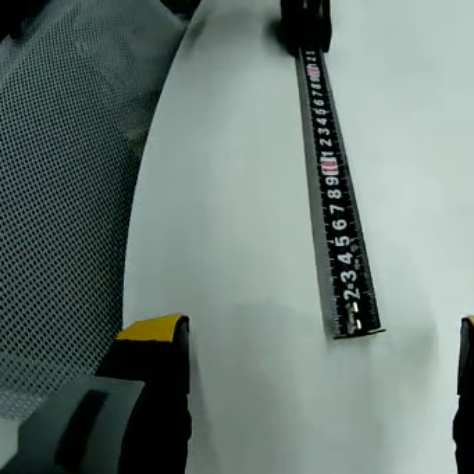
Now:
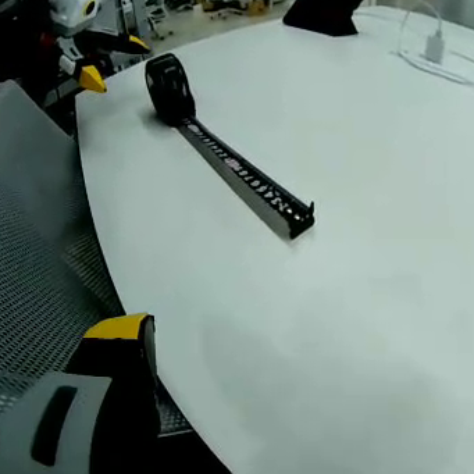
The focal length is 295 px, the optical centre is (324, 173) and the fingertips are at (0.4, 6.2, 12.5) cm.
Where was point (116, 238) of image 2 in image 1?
[159, 172]
